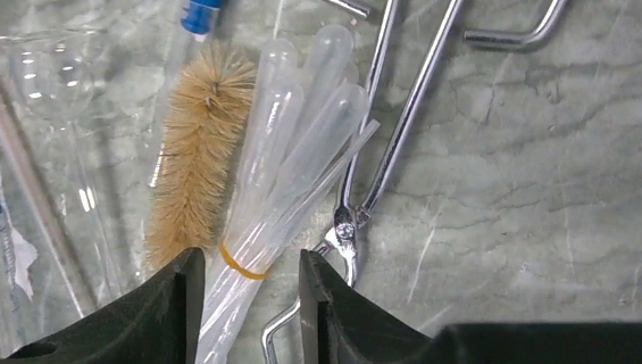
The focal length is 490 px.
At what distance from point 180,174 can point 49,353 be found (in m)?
0.125

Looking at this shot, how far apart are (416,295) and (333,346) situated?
0.115 metres

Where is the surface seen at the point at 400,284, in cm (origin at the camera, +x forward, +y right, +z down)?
(18.9, 3.0, 3.9)

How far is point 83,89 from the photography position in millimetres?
196

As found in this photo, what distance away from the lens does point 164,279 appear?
114 mm

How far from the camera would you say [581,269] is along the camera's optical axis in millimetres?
173

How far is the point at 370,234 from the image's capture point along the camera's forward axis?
18.7cm

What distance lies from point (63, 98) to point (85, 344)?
6.11 inches

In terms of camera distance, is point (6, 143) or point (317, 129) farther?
point (6, 143)

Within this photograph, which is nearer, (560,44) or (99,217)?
(560,44)

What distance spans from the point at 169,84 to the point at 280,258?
0.081 m

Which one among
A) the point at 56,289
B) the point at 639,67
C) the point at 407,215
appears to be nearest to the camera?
the point at 639,67

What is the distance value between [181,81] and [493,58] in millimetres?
109

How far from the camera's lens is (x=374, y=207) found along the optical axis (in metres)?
0.183

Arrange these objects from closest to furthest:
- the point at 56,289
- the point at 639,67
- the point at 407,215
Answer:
1. the point at 639,67
2. the point at 407,215
3. the point at 56,289

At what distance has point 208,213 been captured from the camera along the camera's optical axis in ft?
0.634

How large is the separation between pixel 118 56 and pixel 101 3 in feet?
0.066

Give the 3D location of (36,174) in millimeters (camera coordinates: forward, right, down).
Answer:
(214, -130, -4)

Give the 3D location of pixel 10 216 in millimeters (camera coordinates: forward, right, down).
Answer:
(225, -151, 17)

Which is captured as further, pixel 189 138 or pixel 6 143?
pixel 6 143

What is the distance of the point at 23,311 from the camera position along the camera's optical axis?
24.1cm

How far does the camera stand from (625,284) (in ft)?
0.563

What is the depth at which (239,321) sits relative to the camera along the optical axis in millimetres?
203
